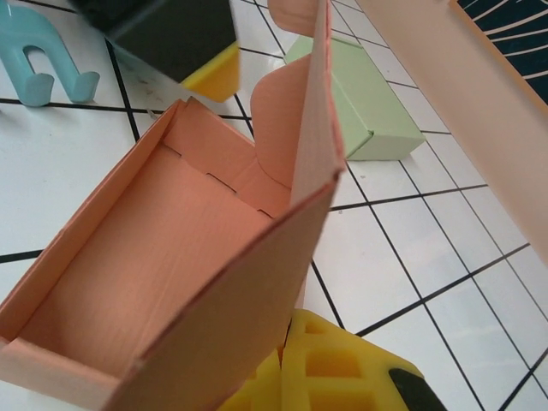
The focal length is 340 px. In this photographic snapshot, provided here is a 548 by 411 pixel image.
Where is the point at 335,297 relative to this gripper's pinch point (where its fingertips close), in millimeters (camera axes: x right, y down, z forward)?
(43, 30, 153)

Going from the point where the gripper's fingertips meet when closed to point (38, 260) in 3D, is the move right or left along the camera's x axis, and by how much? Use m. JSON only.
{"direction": "left", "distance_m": 0.091}

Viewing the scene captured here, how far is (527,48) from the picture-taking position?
48.9 cm

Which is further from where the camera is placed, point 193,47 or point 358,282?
point 358,282

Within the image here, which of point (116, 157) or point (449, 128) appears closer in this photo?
point (116, 157)

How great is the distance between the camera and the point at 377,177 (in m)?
0.36

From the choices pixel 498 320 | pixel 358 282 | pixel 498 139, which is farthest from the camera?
pixel 498 139

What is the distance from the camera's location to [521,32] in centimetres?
49.2

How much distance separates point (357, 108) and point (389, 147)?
0.06 m

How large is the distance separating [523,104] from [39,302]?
2.037 feet

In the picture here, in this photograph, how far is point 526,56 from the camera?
49.1 cm

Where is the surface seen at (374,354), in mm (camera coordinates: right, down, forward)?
(20, 29, 67)

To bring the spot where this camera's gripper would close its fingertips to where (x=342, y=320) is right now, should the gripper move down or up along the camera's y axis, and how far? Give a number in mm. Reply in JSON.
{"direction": "down", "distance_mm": 44}

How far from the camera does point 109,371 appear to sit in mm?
144

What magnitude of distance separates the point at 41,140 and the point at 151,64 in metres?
0.09

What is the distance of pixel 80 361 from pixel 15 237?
0.228ft

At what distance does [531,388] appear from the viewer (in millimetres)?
307

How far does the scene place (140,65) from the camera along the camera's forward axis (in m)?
0.27

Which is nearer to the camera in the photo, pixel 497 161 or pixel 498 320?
pixel 498 320

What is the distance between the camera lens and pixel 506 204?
50.6 centimetres

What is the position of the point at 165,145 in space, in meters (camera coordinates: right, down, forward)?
(-0.070, -0.041, 0.218)

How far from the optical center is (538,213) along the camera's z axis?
49.3 cm

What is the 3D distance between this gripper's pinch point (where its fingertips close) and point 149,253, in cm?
11.0

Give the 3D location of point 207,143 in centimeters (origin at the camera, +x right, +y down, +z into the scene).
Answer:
(-4.1, -4.1, 20.9)

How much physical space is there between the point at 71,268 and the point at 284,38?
0.37 m

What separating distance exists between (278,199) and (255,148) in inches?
1.83

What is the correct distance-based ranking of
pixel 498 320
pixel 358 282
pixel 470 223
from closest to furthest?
1. pixel 358 282
2. pixel 498 320
3. pixel 470 223
